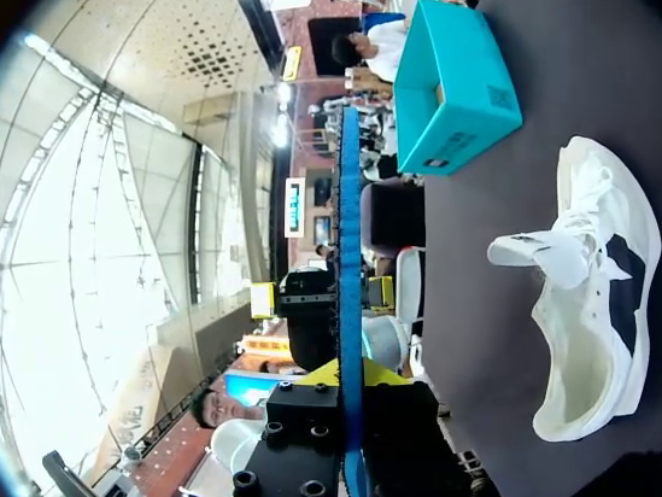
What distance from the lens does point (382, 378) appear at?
8.8cm

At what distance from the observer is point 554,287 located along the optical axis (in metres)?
0.148

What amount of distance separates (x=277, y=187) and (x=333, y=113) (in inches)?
130.30

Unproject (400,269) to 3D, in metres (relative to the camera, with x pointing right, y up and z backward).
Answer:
(0.369, -0.110, -1.304)

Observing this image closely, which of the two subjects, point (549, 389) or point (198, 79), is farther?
point (198, 79)

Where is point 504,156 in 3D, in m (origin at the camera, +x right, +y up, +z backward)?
(0.300, 0.170, -0.350)

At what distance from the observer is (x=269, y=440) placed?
0.058 m

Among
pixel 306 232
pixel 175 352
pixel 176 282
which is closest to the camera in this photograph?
pixel 175 352

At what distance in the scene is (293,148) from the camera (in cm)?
664.4

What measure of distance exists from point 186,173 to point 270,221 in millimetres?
2789

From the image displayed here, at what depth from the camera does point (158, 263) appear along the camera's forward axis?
14.199 ft

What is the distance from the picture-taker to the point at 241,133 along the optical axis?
559.0 cm

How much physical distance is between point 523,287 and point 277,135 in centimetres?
713.0

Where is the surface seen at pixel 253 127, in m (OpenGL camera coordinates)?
(-2.074, 3.198, -5.955)

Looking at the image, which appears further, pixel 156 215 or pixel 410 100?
pixel 156 215

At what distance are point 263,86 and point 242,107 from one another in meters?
0.794

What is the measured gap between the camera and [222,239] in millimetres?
6217

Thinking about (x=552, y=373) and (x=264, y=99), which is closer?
(x=552, y=373)

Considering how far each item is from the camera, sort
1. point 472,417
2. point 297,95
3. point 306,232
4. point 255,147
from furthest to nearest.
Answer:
point 306,232 → point 255,147 → point 297,95 → point 472,417

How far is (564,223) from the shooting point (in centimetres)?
14.6

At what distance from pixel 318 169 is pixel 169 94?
4495 millimetres

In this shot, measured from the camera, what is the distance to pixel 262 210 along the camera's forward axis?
22.823ft

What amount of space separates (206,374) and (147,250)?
10.336 ft
